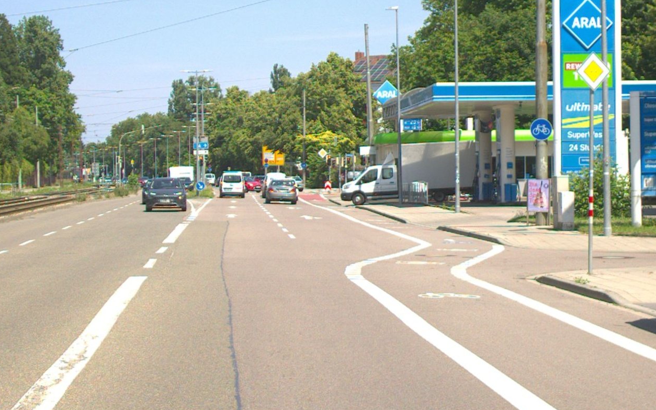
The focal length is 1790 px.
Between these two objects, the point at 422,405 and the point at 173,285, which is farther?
the point at 173,285

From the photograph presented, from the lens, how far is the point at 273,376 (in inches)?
524

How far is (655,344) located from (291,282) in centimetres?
843

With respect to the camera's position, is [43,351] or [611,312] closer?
[43,351]

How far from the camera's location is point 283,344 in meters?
15.8

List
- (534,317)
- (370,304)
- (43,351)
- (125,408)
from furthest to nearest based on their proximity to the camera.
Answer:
(370,304)
(534,317)
(43,351)
(125,408)

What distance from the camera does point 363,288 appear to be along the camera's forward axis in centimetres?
2320

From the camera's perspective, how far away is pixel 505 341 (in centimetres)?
1644

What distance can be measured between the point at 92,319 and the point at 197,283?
5560 mm

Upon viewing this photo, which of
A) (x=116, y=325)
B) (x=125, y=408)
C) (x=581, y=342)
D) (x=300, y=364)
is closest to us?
(x=125, y=408)

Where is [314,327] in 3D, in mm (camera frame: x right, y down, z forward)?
(-134, 1196, 17632)

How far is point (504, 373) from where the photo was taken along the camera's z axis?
45.3ft

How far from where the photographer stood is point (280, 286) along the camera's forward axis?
23272 millimetres

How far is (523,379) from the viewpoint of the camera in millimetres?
13343

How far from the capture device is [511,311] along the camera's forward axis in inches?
780

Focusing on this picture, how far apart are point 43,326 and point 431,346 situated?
411 centimetres

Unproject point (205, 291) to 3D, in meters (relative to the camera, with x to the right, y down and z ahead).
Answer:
(-1.53, 1.07, 22.47)

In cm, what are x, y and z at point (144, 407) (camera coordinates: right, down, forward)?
(-120, 131, 1167)

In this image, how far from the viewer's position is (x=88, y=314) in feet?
62.3

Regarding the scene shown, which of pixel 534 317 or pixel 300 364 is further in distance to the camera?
pixel 534 317

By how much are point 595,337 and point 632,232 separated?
24.7 m

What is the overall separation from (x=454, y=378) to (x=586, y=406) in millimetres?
1666

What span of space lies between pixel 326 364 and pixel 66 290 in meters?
9.08
